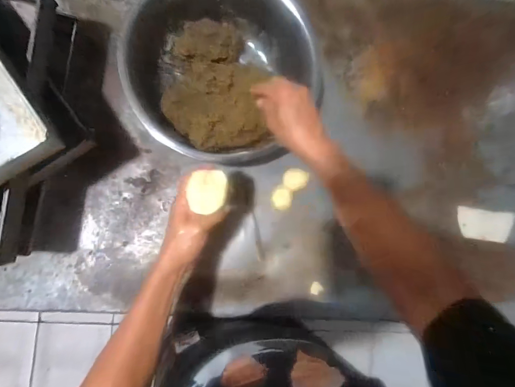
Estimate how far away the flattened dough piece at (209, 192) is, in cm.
43.8
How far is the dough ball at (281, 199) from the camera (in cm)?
65.7
